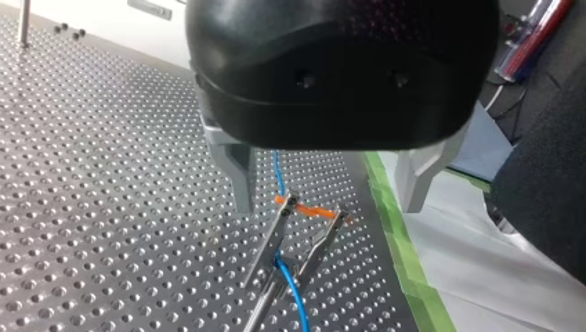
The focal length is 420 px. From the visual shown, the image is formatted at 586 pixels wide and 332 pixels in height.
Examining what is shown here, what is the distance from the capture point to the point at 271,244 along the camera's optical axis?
0.676ft

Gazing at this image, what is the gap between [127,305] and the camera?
0.309 metres

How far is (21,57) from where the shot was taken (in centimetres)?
57.4

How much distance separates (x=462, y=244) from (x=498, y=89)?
857 mm

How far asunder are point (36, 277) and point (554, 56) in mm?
1203

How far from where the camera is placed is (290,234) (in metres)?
0.466

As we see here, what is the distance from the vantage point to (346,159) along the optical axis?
0.723m

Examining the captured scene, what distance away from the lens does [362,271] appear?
461 mm

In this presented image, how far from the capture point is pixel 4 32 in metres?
0.620

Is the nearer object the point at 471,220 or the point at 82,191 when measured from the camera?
the point at 82,191

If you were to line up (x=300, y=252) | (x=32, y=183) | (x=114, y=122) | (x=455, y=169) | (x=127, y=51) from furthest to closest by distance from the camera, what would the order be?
(x=455, y=169)
(x=127, y=51)
(x=114, y=122)
(x=300, y=252)
(x=32, y=183)

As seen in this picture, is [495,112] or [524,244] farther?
[495,112]

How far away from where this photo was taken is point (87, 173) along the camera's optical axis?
0.420 metres

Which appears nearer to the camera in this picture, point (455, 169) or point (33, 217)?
point (33, 217)

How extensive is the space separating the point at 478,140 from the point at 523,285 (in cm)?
56.4

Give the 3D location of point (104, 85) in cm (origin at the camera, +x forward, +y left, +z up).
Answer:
(60.4, 27.7, 13.4)

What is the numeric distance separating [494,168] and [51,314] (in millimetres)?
952

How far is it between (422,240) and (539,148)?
14.86 inches

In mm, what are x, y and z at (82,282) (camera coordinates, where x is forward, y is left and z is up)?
(311, 159, -77)

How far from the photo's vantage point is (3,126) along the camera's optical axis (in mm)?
432

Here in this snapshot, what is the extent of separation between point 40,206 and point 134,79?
0.355 meters

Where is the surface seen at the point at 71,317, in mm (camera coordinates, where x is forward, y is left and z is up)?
(284, 153, -93)

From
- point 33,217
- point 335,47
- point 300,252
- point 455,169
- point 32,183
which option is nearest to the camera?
point 335,47
